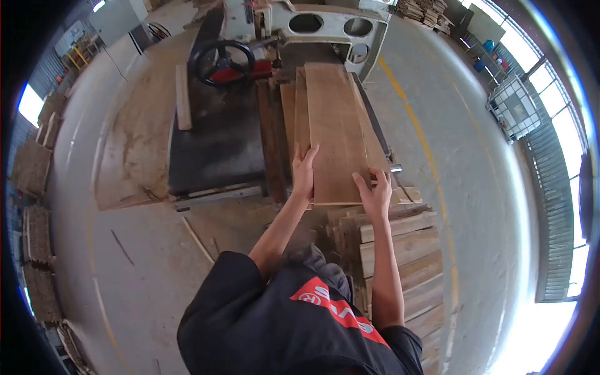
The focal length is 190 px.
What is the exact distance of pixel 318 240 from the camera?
4.555 feet

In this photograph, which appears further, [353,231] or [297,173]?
[353,231]

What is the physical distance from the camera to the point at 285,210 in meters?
0.432

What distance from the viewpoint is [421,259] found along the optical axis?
863 mm

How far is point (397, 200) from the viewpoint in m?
1.482

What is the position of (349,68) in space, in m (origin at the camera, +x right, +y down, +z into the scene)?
(0.264, -0.680, 0.829)

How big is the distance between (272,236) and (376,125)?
1.983 ft

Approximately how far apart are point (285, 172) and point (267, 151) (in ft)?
0.309

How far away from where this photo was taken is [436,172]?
160.8 cm

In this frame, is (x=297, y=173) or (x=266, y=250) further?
(x=297, y=173)

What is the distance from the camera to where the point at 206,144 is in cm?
69.6

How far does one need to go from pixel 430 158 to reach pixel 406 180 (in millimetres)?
488

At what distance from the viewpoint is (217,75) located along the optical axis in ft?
2.389

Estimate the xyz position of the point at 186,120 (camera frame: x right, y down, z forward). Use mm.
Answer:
(-473, -318, 657)

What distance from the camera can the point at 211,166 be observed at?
0.682 metres

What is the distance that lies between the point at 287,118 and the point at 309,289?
1.902ft

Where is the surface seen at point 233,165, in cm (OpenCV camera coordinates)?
(-24.0, -11.4, 66.8)

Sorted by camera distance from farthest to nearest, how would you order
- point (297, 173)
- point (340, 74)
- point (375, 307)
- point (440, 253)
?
point (440, 253), point (340, 74), point (297, 173), point (375, 307)

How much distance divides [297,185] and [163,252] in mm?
1445

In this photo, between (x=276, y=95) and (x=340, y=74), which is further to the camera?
(x=276, y=95)

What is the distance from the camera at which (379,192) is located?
1.341 ft

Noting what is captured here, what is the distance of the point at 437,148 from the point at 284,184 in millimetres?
1941

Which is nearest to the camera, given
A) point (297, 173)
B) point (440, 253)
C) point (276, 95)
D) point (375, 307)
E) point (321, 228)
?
point (375, 307)
